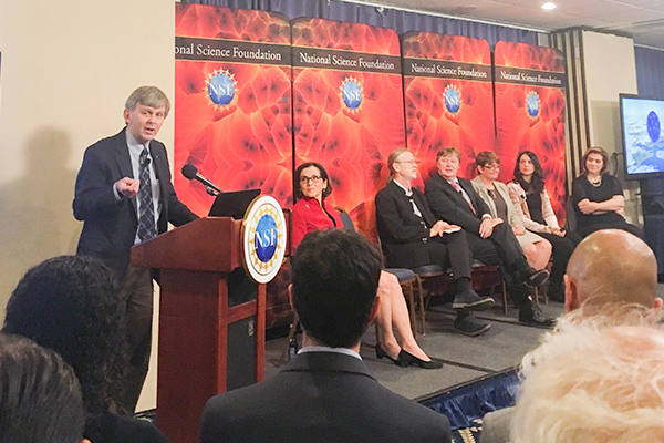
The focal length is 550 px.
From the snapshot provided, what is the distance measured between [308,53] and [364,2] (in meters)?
1.11

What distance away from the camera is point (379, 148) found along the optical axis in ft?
14.5

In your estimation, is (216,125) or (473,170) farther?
(473,170)

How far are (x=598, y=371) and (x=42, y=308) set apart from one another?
0.97 m

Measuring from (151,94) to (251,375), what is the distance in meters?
1.19

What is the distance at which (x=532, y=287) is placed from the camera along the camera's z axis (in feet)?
14.2

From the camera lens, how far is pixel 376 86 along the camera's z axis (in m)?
4.43

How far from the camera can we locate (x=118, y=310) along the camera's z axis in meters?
1.12

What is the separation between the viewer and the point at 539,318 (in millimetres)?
3844

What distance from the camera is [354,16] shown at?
15.8 feet

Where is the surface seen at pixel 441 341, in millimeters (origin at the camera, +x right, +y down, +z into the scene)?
(692, 762, 3490)

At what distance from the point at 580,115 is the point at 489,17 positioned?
4.83 ft

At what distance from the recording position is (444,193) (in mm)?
4285

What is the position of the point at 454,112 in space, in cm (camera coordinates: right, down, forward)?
(108, -96, 486)

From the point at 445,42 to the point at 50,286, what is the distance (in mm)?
4420

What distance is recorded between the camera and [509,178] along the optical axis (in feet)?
16.9

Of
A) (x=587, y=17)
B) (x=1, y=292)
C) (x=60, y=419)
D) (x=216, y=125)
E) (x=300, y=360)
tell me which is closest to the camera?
(x=60, y=419)

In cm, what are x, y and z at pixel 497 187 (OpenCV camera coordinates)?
(142, -29, 471)

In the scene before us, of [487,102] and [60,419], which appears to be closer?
[60,419]

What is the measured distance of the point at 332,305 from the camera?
1.01 metres

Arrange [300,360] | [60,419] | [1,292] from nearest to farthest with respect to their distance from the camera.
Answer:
[60,419] → [300,360] → [1,292]

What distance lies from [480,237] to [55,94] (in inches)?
118

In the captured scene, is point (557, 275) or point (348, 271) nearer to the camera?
point (348, 271)
